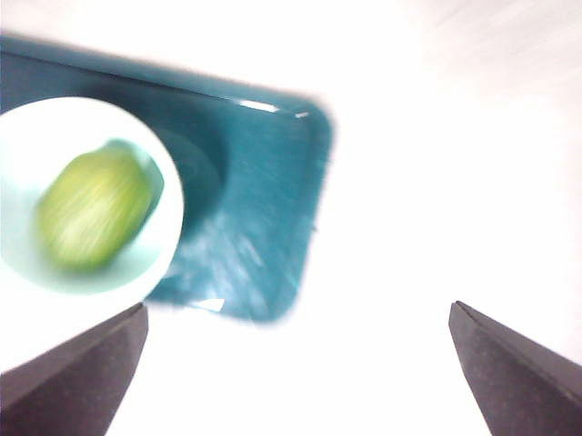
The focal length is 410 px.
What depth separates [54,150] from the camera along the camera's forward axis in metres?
0.241

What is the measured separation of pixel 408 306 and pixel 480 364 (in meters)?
0.192

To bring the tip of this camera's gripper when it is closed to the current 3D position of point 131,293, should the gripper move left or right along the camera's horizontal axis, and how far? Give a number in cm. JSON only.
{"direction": "left", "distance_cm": 9.4}

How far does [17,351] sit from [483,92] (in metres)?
0.367

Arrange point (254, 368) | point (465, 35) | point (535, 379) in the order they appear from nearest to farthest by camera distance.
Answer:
point (535, 379)
point (465, 35)
point (254, 368)

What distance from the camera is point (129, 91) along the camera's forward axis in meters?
0.267

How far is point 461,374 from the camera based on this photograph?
29.7 centimetres

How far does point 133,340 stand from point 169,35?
0.216m

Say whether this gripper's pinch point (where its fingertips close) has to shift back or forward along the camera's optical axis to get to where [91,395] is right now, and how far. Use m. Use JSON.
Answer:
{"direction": "back", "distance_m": 0.028}

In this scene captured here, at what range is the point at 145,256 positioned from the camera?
0.241 meters

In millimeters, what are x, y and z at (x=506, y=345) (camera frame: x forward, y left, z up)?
(93, -47, -29)

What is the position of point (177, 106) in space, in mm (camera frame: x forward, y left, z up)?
(268, 78, 72)

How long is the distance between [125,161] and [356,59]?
157 mm

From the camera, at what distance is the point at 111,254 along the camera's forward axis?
23.9 cm

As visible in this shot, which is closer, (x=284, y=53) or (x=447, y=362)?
(x=284, y=53)

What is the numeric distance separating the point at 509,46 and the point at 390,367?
0.232 meters

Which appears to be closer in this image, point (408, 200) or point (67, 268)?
point (67, 268)

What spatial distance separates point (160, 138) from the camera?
0.270 m

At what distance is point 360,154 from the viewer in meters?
0.277

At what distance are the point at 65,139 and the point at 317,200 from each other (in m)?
0.156

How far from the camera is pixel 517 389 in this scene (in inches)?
3.53

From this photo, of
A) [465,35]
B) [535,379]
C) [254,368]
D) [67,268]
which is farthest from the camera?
[254,368]

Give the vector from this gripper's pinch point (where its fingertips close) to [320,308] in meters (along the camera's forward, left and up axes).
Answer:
(0.167, -0.015, -0.035)

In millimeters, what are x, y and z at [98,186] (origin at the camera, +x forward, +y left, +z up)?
(224, 108, 16)

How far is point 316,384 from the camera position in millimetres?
296

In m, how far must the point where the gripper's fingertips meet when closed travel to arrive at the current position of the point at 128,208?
0.149
